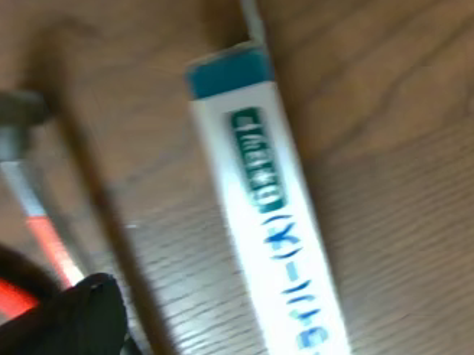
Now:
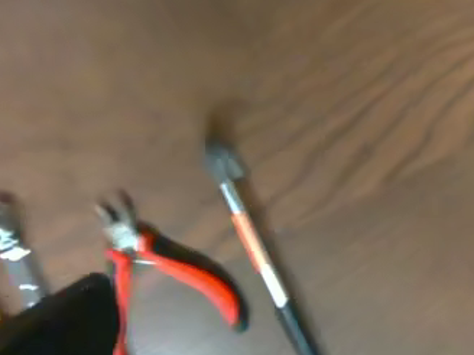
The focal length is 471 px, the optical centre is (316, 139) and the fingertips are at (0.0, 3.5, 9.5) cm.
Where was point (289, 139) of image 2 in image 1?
[166, 85]
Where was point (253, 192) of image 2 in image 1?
[96, 167]
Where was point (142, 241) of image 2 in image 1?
out of view
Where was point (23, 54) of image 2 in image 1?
out of view
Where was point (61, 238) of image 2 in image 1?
out of view
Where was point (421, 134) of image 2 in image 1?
[376, 97]
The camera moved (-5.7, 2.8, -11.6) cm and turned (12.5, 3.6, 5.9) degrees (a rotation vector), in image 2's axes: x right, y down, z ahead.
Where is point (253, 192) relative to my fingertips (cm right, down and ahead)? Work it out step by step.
Same point in image 1: (96, 167)
Lens distortion: small
With the camera's turn undone = (96, 167) rotated by (-12.5, -3.6, -5.9) degrees = (58, 302)
Disparity in x = 58 - 253 = -195 px
Pixels from centre = 58 - 316 = -258 px
Depth = (focal length * move right - pixels from centre * move ahead) / disparity = (471 * (-5.7) - (-258) * (-11.6)) / (-195) = (-2684.7 - 2992.8) / (-195) = -5677.5 / (-195) = 29.1 cm
Right of the camera = (x - centre x) * depth / focal length = (253 - 316) * 29.1 / 471 = -3.9 cm
Down from the camera = (y - centre y) * depth / focal length = (192 - 139) * 29.1 / 471 = 3.3 cm
From the fingertips = (right, down, depth) - fingertips = (-3.9, 3.3, 29.1) - (0.0, 3.5, 9.5) = (-3.9, -0.2, 19.6) cm
Would the fingertips close on that exact spot? no
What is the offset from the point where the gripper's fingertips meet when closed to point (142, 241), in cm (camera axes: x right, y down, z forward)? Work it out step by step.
Same point in image 1: out of view, so can't triangulate
Estimated depth ~ 27.2 cm
Right of the camera = (x - centre x) * depth / focal length = (142 - 316) * 27.2 / 471 = -10.0 cm
Down from the camera = (y - centre y) * depth / focal length = (241 - 139) * 27.2 / 471 = 5.9 cm
From the fingertips = (right, down, depth) - fingertips = (-10.0, 5.9, 27.2) - (0.0, 3.5, 9.5) = (-10.0, 2.4, 17.7) cm
Would the fingertips close on that exact spot? no
